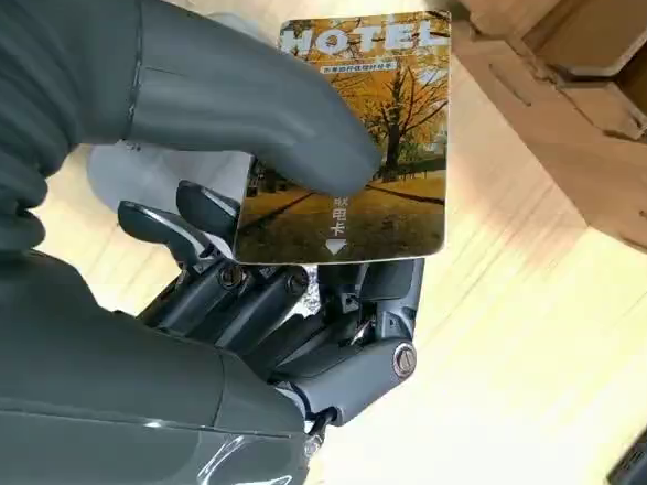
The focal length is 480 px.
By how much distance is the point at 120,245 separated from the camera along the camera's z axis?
0.248m

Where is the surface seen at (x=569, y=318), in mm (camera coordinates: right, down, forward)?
(169, 52, 311)

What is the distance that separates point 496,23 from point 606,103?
6.8cm

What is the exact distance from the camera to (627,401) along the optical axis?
351 mm

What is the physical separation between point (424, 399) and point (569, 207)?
151mm

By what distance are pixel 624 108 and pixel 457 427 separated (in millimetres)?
233

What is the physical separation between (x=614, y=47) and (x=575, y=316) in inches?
8.22

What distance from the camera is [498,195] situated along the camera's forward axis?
267 millimetres

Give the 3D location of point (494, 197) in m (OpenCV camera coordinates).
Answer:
(0.099, -0.026, 0.267)

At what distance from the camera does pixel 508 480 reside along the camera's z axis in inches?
13.43

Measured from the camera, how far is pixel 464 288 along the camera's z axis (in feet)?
0.927

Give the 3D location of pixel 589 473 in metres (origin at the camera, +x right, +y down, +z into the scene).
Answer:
(0.218, 0.190, 0.365)

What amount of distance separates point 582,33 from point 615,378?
0.275 meters

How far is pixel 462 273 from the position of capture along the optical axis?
0.917 ft

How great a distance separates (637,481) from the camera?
0.358 m

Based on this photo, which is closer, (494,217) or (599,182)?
(599,182)

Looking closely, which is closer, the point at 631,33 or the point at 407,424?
the point at 631,33

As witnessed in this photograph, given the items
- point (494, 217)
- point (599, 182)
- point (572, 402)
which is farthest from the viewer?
point (572, 402)

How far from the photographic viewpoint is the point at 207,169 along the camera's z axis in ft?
0.782

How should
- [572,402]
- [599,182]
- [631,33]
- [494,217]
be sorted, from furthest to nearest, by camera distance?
1. [572,402]
2. [494,217]
3. [599,182]
4. [631,33]

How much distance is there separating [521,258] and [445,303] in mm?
57

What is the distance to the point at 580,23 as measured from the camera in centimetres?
18.6

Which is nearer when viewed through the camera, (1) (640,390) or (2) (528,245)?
(2) (528,245)
